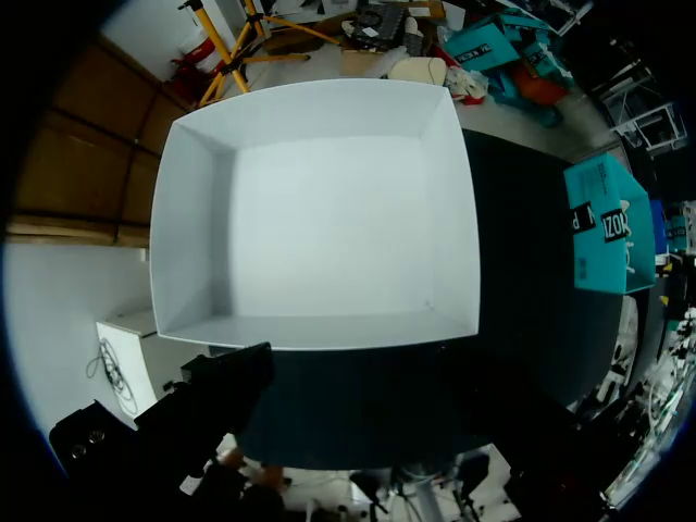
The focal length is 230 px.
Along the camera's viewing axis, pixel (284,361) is 34.4 centimeters out.
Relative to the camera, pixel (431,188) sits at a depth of 31.9 centimeters.
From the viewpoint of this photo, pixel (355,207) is 34.0 centimeters away.
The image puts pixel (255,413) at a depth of 34.5 centimeters.
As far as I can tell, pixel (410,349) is 34.6 centimeters from the camera.
